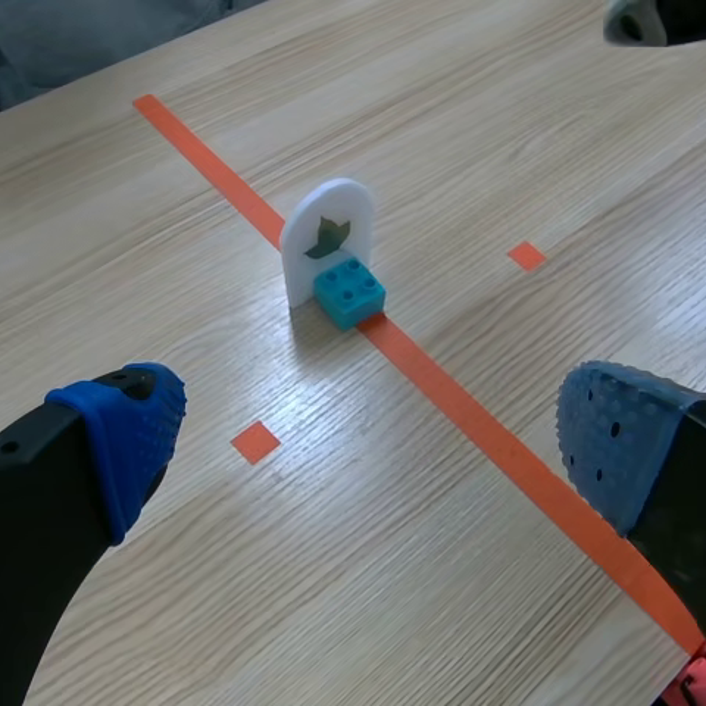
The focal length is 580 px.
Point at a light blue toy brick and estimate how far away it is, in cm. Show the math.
Location: (347, 290)
Opposite edges: (335, 267), (364, 318)
Size in pixels = √((364 − 335)² + (318 − 267)²) = 59 px
Real size ≈ 3.6 cm
Depth = focal length × real size / size in pixels = 580 × 3.6 / 59 = 35.4 cm
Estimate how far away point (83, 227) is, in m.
0.41
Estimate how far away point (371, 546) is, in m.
0.29
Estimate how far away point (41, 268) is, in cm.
39.4
